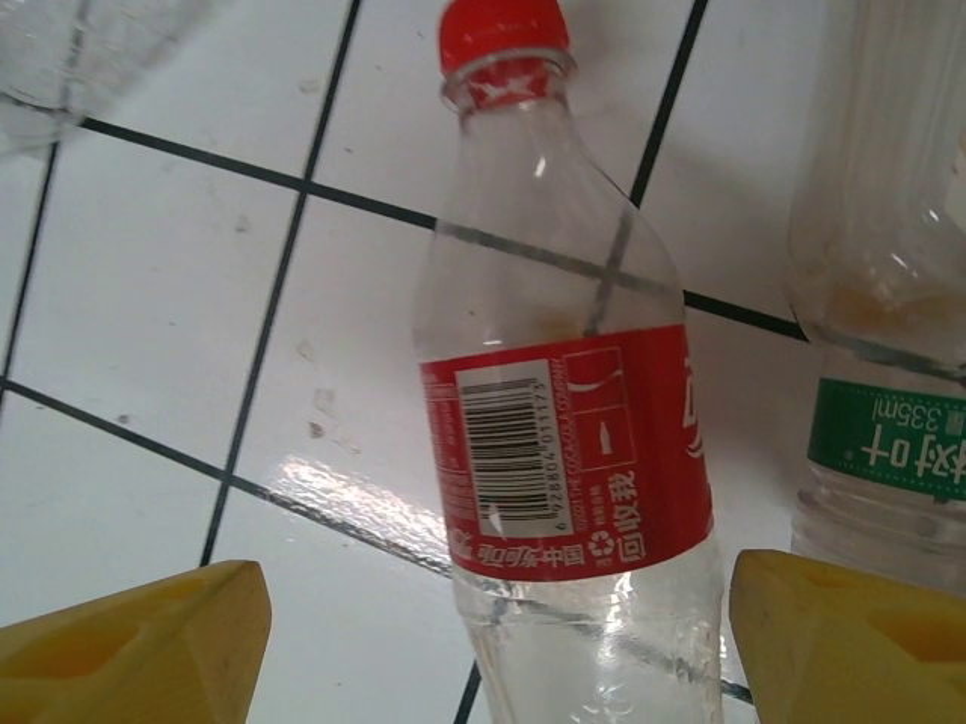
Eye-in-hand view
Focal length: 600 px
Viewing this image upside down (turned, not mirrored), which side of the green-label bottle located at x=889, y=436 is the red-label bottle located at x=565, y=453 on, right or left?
Right

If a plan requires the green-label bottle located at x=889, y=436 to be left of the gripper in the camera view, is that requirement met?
No

